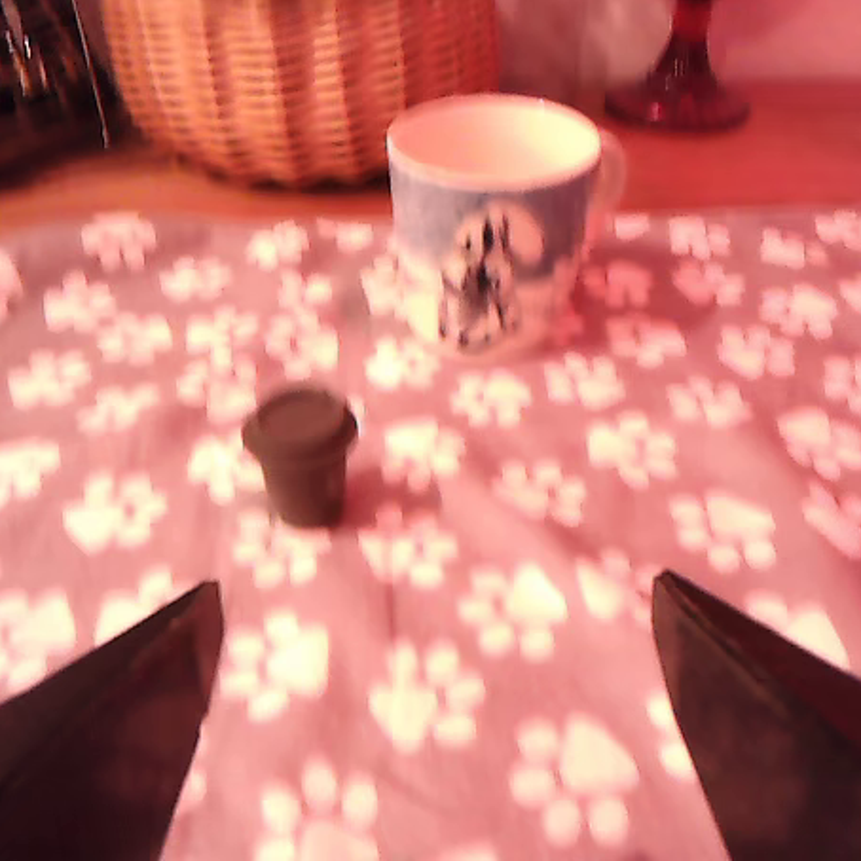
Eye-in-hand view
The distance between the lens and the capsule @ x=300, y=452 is 25.6 cm.
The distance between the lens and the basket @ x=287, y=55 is 42.3 cm.
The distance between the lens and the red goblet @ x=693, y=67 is 54.7 cm.
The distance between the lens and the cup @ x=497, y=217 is 31.2 cm.
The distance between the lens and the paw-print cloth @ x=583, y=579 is 26.6 cm.
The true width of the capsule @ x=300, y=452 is 3.2 cm.
